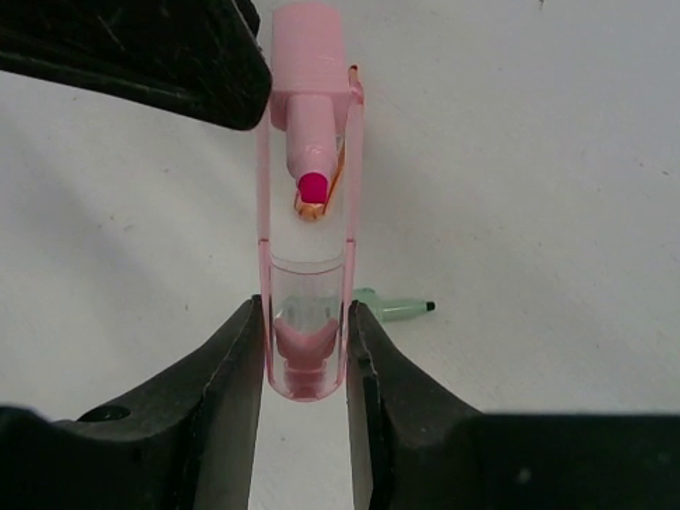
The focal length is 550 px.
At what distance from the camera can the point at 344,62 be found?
13.0cm

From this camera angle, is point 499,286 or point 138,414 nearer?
point 138,414

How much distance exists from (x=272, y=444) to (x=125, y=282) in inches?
5.26

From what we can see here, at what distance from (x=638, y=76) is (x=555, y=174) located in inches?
3.92

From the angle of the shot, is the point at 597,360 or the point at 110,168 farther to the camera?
the point at 110,168

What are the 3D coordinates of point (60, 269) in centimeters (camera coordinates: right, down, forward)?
(-17.4, 0.9, 33.8)

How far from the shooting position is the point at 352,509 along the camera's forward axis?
0.953ft

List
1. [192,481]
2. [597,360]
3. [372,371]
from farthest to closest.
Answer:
[597,360], [372,371], [192,481]

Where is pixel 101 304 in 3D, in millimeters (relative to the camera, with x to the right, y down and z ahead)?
(-145, 30, 330)

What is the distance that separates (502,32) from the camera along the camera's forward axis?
39.0cm

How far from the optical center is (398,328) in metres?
0.32

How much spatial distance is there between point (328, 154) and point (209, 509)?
7.6 cm

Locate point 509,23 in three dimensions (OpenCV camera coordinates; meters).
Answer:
(0.121, -0.166, 0.392)

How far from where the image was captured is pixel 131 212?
35.0 cm

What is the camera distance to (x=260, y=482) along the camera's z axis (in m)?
0.29

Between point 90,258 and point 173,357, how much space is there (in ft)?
0.28

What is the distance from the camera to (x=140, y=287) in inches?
13.12

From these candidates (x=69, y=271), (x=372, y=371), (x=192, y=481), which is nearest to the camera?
(x=192, y=481)

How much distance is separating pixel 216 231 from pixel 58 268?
10.1 centimetres

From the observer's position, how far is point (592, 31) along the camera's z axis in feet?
1.28

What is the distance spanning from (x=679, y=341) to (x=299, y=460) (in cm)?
22.7

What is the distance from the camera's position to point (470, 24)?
0.39m

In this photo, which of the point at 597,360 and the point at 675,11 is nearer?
the point at 597,360
